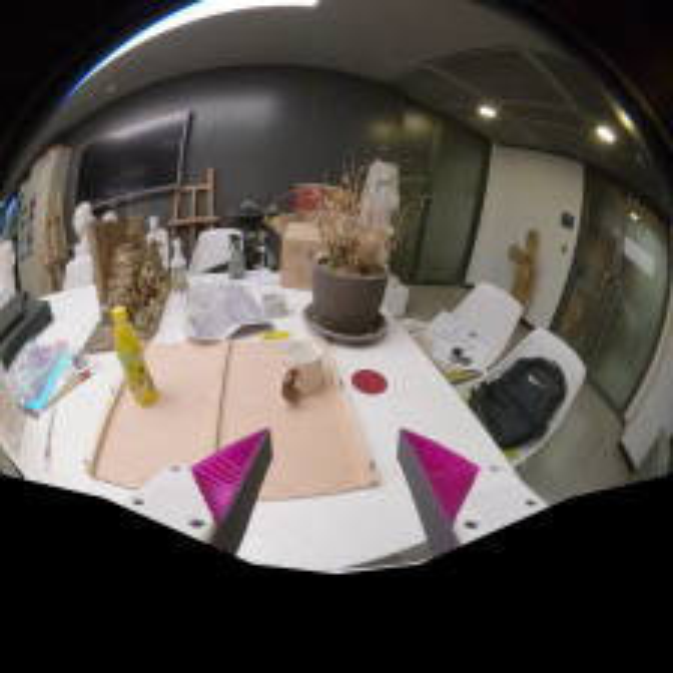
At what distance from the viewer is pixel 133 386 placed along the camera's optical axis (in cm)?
41.7

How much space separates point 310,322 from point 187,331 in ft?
1.227

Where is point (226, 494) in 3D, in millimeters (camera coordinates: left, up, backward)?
(45, -65, -86)

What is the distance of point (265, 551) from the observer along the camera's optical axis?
27.3cm

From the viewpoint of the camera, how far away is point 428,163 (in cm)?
267.6

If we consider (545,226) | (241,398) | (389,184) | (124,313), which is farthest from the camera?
(545,226)

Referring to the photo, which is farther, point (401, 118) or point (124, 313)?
point (401, 118)

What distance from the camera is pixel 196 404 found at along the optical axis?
1.635 feet

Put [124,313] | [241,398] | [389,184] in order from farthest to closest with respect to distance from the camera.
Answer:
1. [389,184]
2. [241,398]
3. [124,313]

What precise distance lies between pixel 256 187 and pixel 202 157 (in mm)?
692

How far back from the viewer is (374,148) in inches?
91.72

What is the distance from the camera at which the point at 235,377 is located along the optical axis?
0.591 m

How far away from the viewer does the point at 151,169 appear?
163.5cm

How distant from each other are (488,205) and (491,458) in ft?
13.792

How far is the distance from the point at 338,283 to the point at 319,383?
277 millimetres

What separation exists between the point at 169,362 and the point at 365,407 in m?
0.516

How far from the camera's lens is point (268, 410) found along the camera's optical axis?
20.62 inches

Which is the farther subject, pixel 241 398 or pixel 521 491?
pixel 241 398

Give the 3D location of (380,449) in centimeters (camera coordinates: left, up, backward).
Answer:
(-8.4, -22.0, -47.3)

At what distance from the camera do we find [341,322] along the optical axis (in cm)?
76.4

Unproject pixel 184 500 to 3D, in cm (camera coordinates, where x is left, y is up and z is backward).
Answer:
(5.8, -6.3, -7.2)

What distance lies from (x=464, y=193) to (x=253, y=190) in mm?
2893

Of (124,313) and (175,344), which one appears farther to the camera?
(175,344)
